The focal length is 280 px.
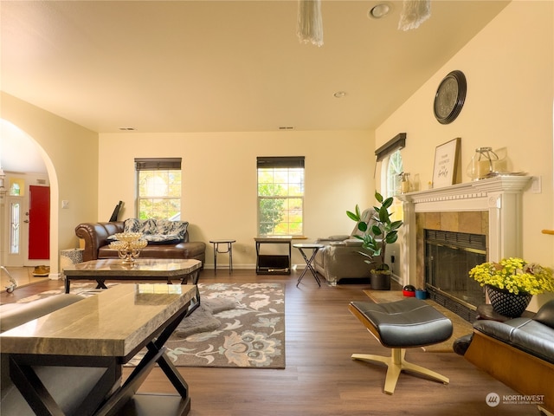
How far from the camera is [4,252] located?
17.9 feet

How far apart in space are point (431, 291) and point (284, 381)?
2.33m

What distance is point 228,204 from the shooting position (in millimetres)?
5410

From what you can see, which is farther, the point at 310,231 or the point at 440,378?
the point at 310,231

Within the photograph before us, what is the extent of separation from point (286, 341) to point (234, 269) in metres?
3.08

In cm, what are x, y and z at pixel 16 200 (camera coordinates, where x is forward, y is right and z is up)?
(557, -526, 15)

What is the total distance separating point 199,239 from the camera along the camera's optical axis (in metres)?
5.40

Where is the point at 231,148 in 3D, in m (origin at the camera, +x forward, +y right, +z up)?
(5.40, -0.89, 1.16)

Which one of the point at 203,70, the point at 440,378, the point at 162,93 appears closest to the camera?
the point at 440,378

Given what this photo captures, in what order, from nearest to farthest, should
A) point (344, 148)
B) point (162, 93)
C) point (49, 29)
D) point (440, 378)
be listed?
1. point (440, 378)
2. point (49, 29)
3. point (162, 93)
4. point (344, 148)

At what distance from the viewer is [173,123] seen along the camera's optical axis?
488 centimetres

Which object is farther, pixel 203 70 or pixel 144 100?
pixel 144 100

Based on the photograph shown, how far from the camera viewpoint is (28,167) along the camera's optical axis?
5.57m

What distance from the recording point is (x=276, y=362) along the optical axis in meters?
1.90

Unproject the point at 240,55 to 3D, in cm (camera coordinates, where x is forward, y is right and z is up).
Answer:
(274, -37, 152)

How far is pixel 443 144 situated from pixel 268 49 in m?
2.08

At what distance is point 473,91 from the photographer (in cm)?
254

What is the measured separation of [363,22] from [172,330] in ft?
8.54

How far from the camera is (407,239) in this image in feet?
11.8

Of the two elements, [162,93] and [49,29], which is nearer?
[49,29]

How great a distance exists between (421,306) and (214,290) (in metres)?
2.62

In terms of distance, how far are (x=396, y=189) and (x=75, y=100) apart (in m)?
4.95

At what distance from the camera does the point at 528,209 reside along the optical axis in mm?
1981
